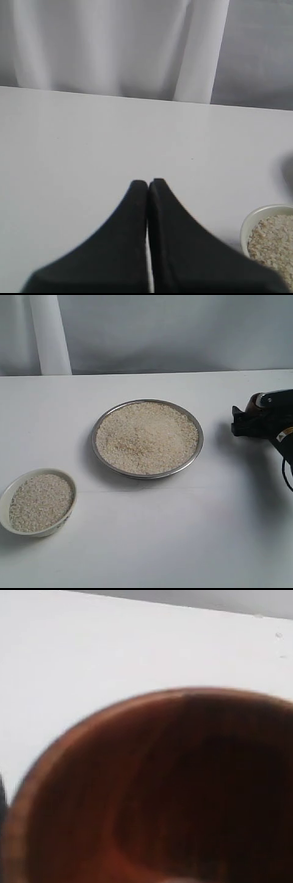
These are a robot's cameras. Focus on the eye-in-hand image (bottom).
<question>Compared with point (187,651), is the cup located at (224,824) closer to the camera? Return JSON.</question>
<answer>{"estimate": true}</answer>
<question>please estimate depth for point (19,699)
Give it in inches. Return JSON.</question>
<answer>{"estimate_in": 9.3}</answer>
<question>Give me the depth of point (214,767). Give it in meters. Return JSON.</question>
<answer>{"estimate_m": 0.116}</answer>
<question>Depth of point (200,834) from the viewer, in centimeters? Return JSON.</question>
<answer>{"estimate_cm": 12.6}</answer>
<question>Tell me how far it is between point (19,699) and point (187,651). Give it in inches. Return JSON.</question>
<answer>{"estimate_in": 3.9}</answer>
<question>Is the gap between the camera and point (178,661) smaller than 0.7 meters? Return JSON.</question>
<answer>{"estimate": true}</answer>
